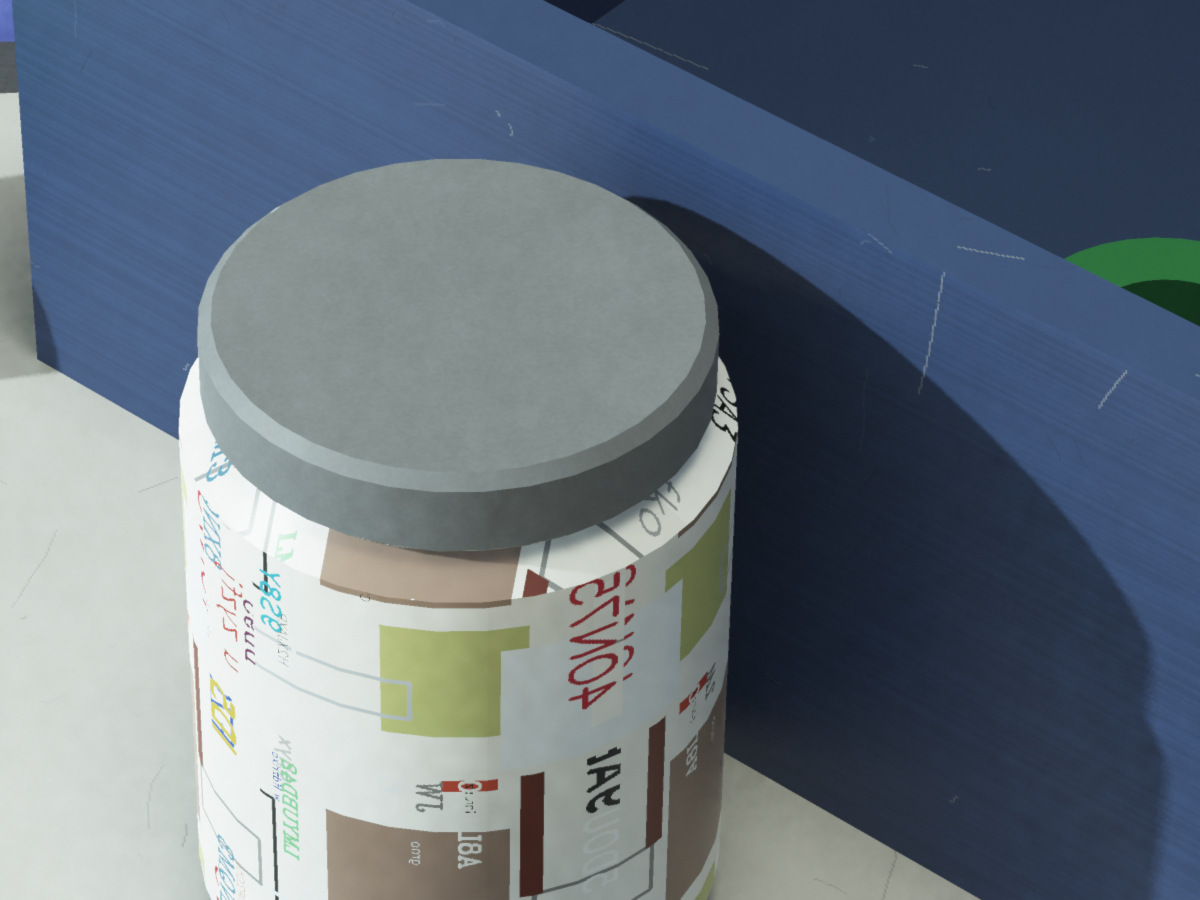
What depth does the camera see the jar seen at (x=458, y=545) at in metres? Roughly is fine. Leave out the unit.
0.74
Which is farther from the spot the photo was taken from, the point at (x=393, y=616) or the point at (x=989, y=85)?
point at (x=989, y=85)
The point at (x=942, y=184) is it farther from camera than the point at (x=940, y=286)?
Yes.
